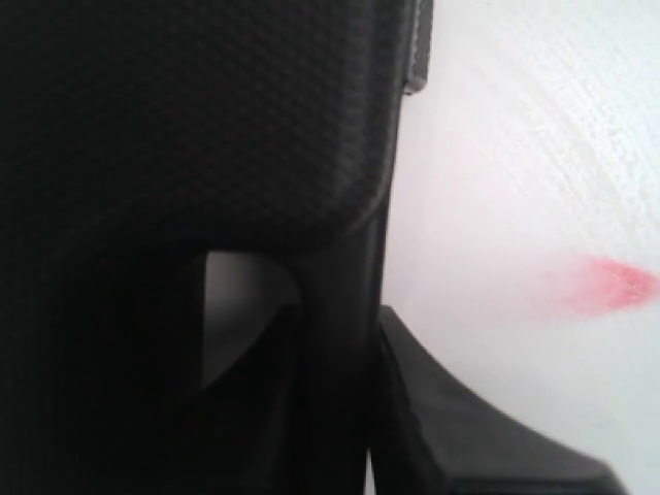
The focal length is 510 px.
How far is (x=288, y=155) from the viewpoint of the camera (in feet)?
0.232

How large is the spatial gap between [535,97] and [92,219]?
3.91 inches

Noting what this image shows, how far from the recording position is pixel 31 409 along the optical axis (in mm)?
74

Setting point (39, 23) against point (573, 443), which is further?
point (573, 443)

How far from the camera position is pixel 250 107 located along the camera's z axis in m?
0.069

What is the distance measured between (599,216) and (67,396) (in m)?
0.118

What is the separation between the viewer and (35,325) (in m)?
0.072

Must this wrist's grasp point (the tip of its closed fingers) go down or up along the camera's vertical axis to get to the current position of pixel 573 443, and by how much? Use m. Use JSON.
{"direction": "down", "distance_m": 0.023}

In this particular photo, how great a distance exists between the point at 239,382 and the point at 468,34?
0.091 m

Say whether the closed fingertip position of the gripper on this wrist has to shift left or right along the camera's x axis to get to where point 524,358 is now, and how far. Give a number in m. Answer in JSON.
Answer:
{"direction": "right", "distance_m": 0.048}

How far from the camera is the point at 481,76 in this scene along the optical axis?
4.71 inches

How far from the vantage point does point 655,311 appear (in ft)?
0.417

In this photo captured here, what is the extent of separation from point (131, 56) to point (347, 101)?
0.029 m

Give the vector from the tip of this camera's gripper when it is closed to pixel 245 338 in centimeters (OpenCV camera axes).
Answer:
(-2.3, -0.5, 0.9)

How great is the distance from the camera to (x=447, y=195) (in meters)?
0.125

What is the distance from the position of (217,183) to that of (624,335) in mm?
112

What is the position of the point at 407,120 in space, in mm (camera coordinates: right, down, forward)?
(19, -26, 122)

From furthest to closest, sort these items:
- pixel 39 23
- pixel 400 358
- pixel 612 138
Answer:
pixel 612 138, pixel 400 358, pixel 39 23

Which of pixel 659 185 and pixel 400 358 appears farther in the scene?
pixel 659 185

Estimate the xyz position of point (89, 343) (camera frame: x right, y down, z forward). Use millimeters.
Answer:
(-35, 17, 75)

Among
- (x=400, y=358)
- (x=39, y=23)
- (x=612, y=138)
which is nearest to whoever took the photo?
(x=39, y=23)

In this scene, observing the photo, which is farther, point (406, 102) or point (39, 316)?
point (406, 102)

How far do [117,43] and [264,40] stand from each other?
19 mm

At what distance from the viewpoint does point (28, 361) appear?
72 millimetres

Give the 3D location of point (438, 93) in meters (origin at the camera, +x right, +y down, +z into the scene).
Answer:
(0.026, -0.032, 0.121)

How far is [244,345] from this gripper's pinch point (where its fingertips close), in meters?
0.025

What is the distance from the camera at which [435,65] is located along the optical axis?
120 mm
